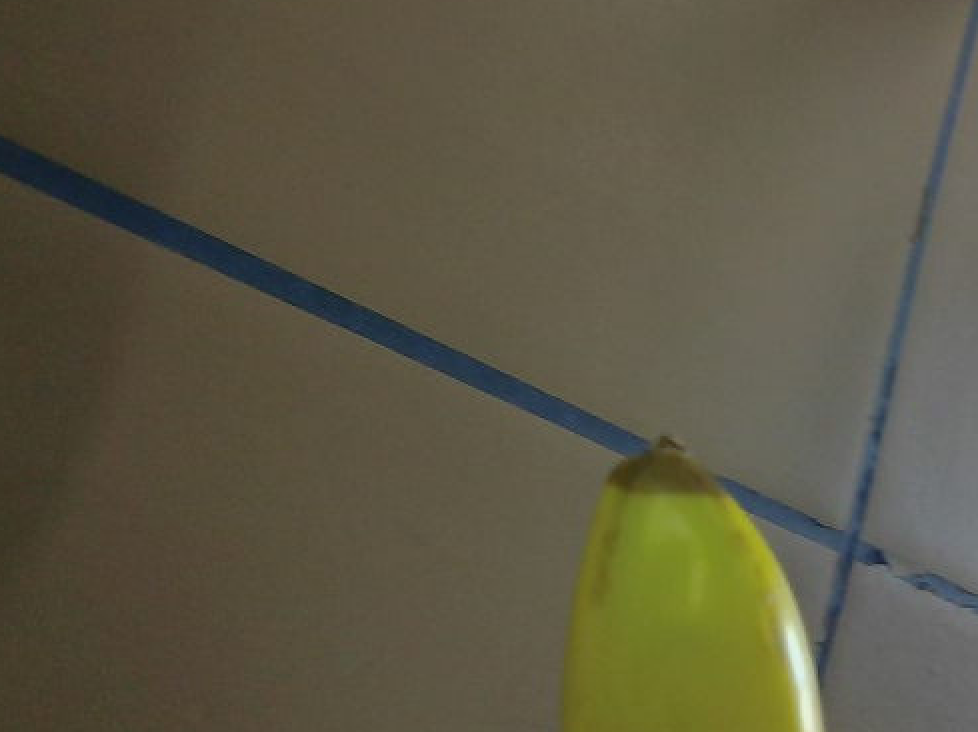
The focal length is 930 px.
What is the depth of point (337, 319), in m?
0.330
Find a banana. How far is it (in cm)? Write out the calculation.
Position in the image: (693, 691)
Edge pixels: (575, 612), (797, 612)
Apparent size = 797 − 575 = 222 px
Actual size ≈ 3.3 cm
Distance from the camera = focal length × actual size ÷ apparent size = 930 × 3.3 ÷ 222 = 13.8 cm
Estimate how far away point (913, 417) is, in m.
0.524
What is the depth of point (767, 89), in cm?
45.8
